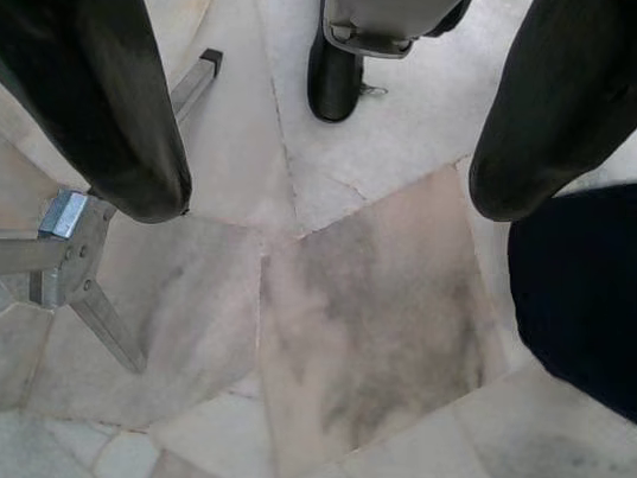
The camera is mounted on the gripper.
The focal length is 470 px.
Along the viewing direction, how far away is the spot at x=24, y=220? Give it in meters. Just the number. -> 0.619
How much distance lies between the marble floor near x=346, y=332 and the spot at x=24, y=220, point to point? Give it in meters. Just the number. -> 0.454
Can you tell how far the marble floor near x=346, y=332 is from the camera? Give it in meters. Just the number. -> 0.654
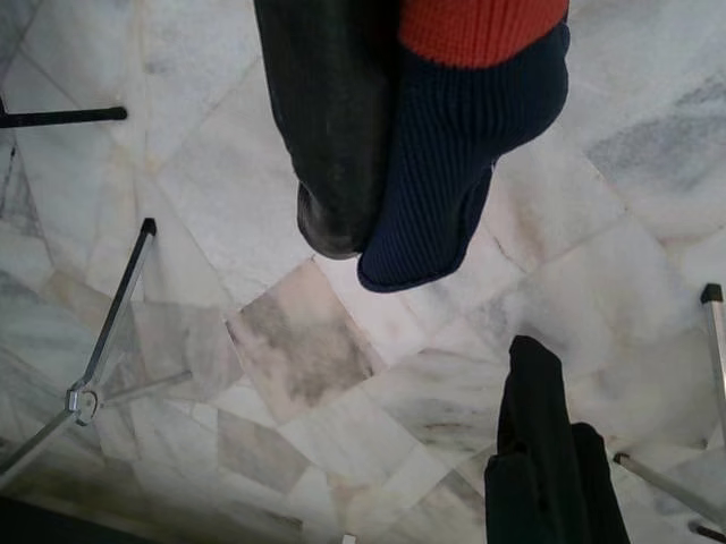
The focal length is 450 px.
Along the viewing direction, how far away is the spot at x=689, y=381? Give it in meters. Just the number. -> 0.862
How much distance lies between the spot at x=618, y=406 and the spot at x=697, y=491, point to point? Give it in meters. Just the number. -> 0.302
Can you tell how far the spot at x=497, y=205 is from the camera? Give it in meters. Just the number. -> 0.773
